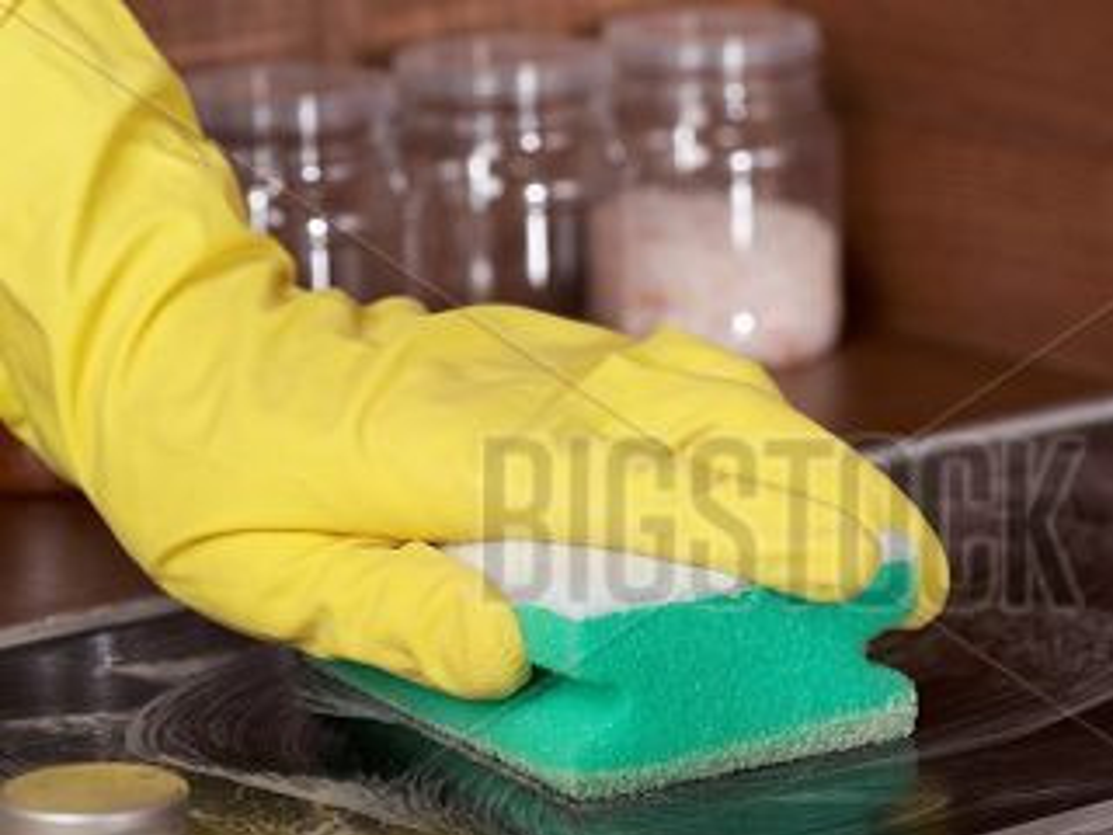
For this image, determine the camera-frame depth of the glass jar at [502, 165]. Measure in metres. roughly 1.61 m
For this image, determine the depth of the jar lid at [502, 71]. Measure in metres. roughly 1.60 m
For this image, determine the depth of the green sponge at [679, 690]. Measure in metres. roughly 1.27 m
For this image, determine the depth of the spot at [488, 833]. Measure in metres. roughly 1.25 m
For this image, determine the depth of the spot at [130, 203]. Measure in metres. roughly 1.35 m
